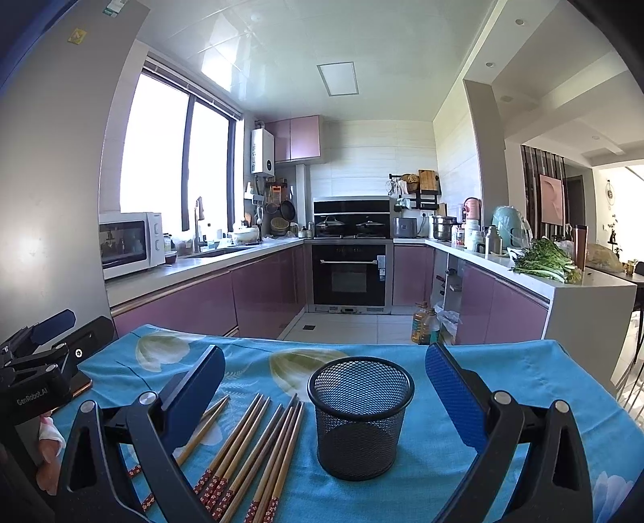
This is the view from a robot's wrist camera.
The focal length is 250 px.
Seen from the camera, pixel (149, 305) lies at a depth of 0.67 m.
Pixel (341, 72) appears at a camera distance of 1.55 m.
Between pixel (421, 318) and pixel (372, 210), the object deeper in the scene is pixel (372, 210).
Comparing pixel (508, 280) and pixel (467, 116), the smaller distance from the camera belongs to pixel (508, 280).
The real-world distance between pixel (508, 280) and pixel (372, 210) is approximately 2.14 m.
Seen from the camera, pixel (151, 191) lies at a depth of 1.30 m.
